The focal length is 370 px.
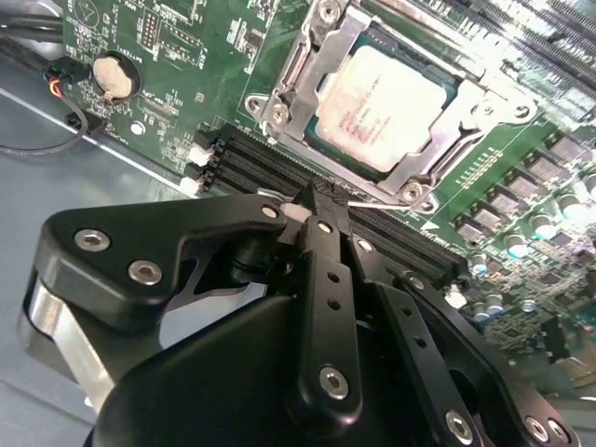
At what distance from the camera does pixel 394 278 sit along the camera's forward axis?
120 mm

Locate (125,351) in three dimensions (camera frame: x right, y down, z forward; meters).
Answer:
(-0.030, 0.023, 0.065)

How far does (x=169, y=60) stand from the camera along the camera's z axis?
0.166 m

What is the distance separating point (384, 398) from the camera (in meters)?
0.073

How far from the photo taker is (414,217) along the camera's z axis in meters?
0.183

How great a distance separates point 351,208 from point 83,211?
13.3 centimetres

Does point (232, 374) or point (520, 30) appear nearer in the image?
point (232, 374)

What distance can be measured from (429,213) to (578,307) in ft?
0.318

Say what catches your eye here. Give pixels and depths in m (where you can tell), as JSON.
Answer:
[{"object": "cpu cover", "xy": [307, 70], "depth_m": 0.146}, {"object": "socket", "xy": [277, 112], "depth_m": 0.162}, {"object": "thin bright wire rod", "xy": [370, 205]}]

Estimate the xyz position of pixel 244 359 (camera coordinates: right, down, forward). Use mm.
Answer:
(-9, 25, 67)

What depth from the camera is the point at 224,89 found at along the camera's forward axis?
16.7 centimetres

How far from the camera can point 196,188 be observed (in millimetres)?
188

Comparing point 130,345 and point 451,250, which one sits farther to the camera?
point 451,250

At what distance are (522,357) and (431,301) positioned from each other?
159 millimetres

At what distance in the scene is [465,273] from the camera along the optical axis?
0.184 metres

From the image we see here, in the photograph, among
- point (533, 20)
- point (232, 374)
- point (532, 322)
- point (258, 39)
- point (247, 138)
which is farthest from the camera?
point (532, 322)

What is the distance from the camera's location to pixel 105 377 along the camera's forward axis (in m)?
0.061
